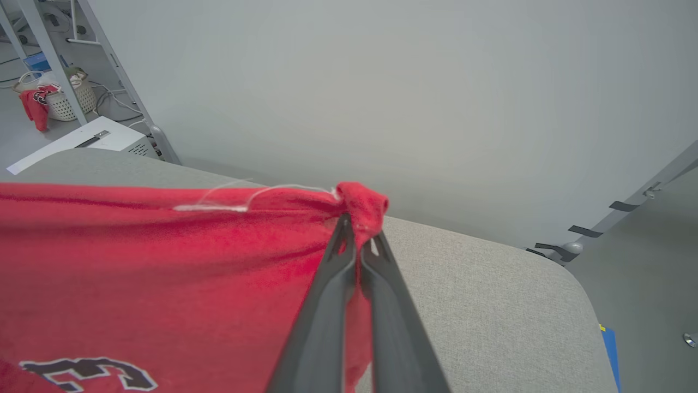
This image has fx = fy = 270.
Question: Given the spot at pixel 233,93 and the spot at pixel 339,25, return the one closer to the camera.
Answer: When the spot at pixel 233,93 and the spot at pixel 339,25 are compared by distance to the camera, the closer is the spot at pixel 339,25.

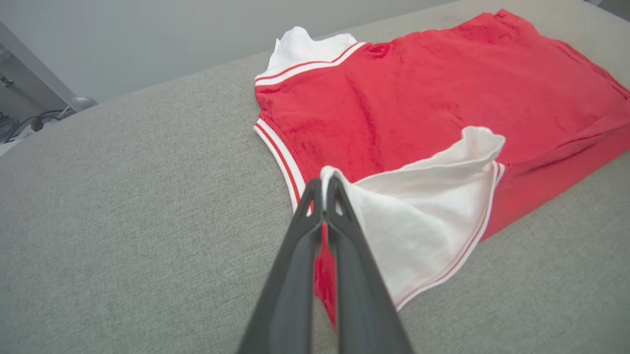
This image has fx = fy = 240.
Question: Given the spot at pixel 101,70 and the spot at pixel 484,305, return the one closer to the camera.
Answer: When the spot at pixel 101,70 and the spot at pixel 484,305 are compared by distance to the camera, the closer is the spot at pixel 484,305.

